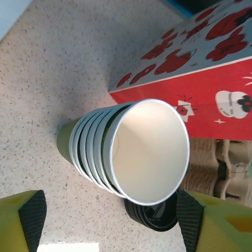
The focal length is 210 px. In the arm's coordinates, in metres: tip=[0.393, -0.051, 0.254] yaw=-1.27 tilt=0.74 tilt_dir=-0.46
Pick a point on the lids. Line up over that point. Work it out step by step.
Lids: pixel (153, 215)
Spot straight below the gripper: (24, 154)
Gap right in the picture ≈ 0.211 m
Gap up in the picture ≈ -0.116 m
Picture right, in the arm's axes = (cos(yaw), sin(yaw)) = (cos(-1.27), sin(-1.27)) = (0.296, -0.955)
Picture up, in the arm's axes = (-sin(yaw), cos(yaw)) = (0.955, 0.296)
Move = gap right × picture right + gap up × picture up = 0.211 × (0.296, -0.955) + (-0.116) × (0.955, 0.296) = (-0.048, -0.236) m
New position = tip + move = (0.393, -0.051) + (-0.048, -0.236) = (0.345, -0.287) m
Length of the move = √((-0.048)² + (-0.236)²) = 0.241 m
Already lined up (within 0.02 m)? 0.241 ≥ 0.02, so no
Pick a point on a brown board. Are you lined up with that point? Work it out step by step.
Brown board: pixel (203, 167)
Spot straight below the gripper: (24, 154)
Gap right in the picture ≈ 0.313 m
Gap up in the picture ≈ -0.033 m
Picture right, in the arm's axes = (cos(yaw), sin(yaw)) = (cos(-1.27), sin(-1.27)) = (0.296, -0.955)
Picture up, in the arm's axes = (-sin(yaw), cos(yaw)) = (0.955, 0.296)
Move = gap right × picture right + gap up × picture up = 0.313 × (0.296, -0.955) + (-0.033) × (0.955, 0.296) = (0.061, -0.309) m
New position = tip + move = (0.393, -0.051) + (0.061, -0.309) = (0.454, -0.360) m
Length of the move = √(0.061² + (-0.309)²) = 0.315 m
Lined up (within 0.02 m)? 0.315 ≥ 0.02, so no
